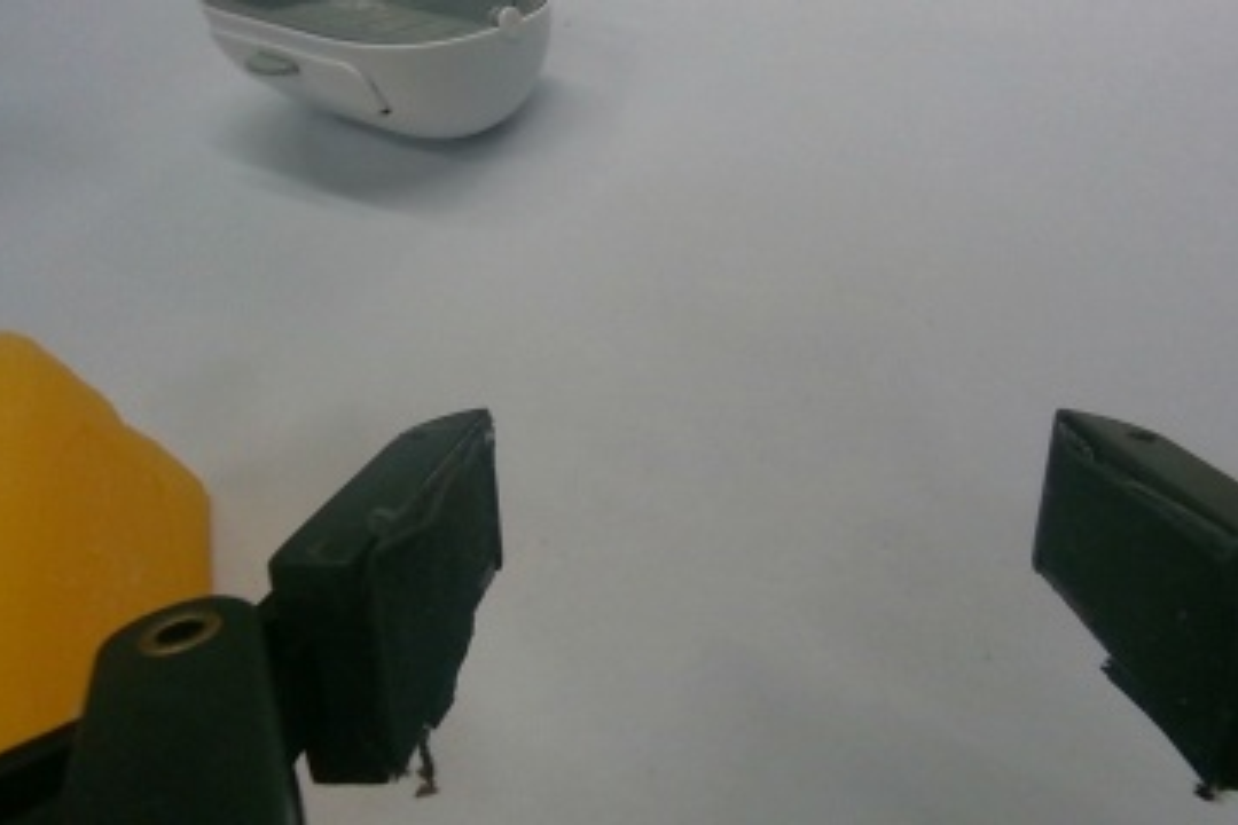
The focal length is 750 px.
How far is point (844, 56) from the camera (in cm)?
30.3
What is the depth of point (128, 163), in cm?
30.5
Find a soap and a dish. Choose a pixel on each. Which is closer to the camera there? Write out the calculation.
Soap: pixel (63, 534), depth ≈ 14.2 cm
Dish: pixel (390, 53), depth ≈ 24.5 cm
Compare the depths: 14.2 < 24.5
Closer to the camera: soap
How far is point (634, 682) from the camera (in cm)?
16.3
